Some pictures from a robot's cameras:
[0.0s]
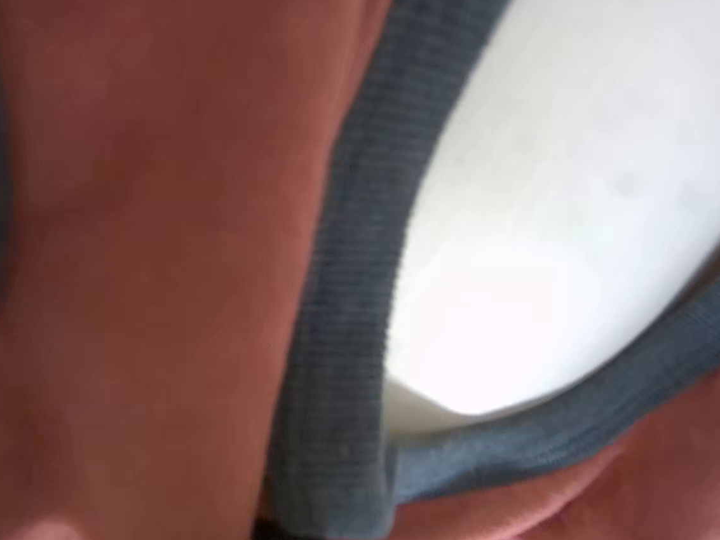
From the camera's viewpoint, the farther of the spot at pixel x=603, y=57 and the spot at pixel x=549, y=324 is the spot at pixel x=549, y=324.
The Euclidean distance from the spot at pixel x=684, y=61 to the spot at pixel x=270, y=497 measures 10 cm.
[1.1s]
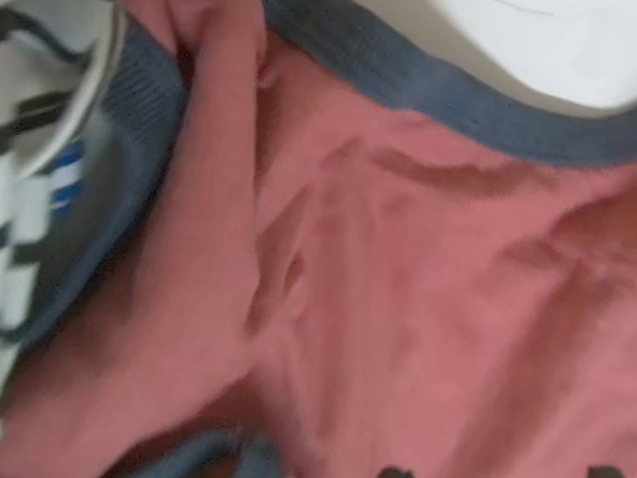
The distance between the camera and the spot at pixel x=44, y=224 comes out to 14 cm.
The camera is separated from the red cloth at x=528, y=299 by 22 cm.
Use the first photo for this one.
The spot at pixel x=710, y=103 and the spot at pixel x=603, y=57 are 3 cm apart.
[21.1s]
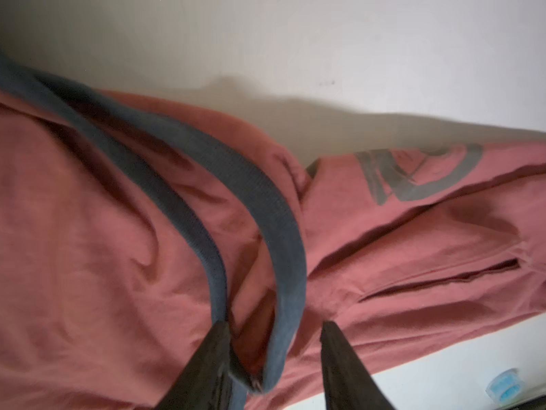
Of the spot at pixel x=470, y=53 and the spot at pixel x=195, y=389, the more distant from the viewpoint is the spot at pixel x=470, y=53.
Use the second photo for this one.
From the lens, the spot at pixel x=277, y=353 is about 20 cm away.
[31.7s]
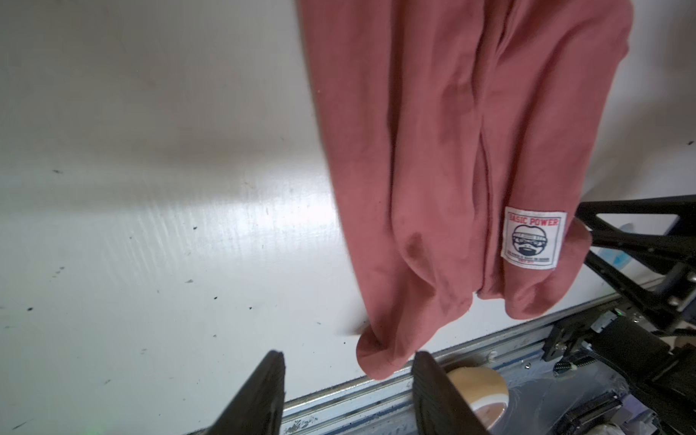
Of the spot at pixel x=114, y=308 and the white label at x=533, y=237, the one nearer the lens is the spot at pixel x=114, y=308.
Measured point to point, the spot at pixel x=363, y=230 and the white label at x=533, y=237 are 13 cm apart.
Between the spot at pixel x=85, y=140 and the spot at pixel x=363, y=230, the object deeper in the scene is the spot at pixel x=363, y=230.
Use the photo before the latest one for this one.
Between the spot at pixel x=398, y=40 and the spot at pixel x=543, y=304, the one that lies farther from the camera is the spot at pixel x=543, y=304.
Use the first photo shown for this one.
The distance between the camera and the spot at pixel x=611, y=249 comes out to 9 cm.
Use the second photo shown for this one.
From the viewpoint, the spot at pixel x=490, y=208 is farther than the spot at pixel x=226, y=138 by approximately 4 cm.
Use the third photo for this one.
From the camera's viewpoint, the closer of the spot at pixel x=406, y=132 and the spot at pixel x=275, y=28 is the spot at pixel x=275, y=28.
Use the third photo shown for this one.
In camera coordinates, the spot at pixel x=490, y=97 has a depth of 14 cm.
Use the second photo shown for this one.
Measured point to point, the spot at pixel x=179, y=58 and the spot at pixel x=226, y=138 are 2 cm apart.
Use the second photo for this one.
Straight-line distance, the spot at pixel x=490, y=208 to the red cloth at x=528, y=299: 4 cm.
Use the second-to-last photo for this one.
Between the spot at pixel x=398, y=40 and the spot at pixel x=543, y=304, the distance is 29 cm.
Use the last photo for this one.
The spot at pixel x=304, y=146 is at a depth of 14 cm.
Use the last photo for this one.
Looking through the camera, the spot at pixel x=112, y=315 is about 15 cm away.
